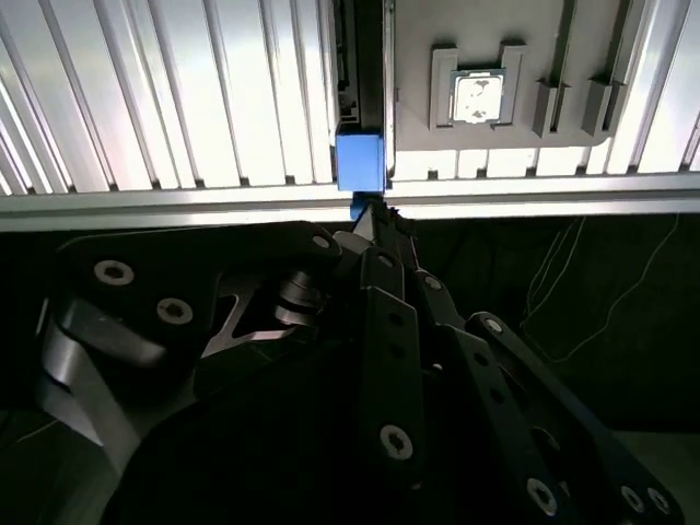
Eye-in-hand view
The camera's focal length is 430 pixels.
### From this vantage point, how far off is the spot at pixel (35, 187)?
384mm

### Can you tell how far the spot at pixel (26, 39) is from the camera?
318mm

### Which has the lower depth value, the spot at pixel (611, 418) or the spot at pixel (96, 114)?
The spot at pixel (96, 114)

### At what distance from the camera does the spot at pixel (369, 158) appear?
190mm

### Quick one: the spot at pixel (644, 349) or the spot at pixel (386, 406), which is farther out from the camera?
The spot at pixel (644, 349)

### Can you measure the spot at pixel (369, 158) to the spot at pixel (386, 406)?
138mm

### Length of the straight line joining the spot at pixel (26, 39) and the spot at pixel (611, 418)?
2040mm

